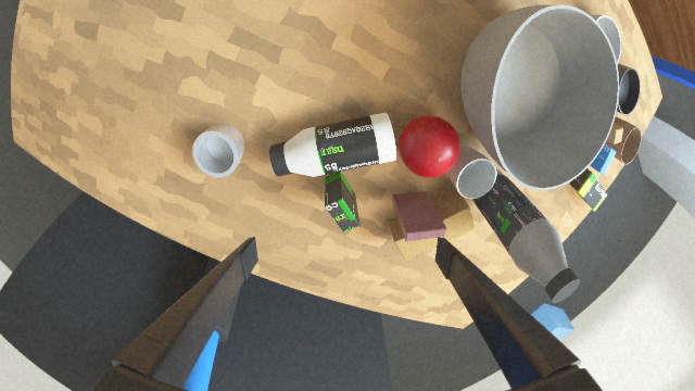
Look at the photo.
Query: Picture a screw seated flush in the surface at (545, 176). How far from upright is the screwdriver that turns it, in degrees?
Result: 88
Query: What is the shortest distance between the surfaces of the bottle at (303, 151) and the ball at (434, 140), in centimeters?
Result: 0.6
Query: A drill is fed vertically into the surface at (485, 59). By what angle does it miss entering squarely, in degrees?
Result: 88
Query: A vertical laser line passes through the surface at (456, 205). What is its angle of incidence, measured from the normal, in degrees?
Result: 89
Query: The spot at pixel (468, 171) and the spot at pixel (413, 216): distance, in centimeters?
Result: 8.8
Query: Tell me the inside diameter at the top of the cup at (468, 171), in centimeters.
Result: 4.2
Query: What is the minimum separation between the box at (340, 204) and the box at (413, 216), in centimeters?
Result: 4.1
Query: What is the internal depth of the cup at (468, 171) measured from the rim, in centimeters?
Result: 3.9
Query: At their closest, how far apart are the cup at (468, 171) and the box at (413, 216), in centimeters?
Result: 2.9
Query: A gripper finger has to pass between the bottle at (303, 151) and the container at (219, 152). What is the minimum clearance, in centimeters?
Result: 3.0
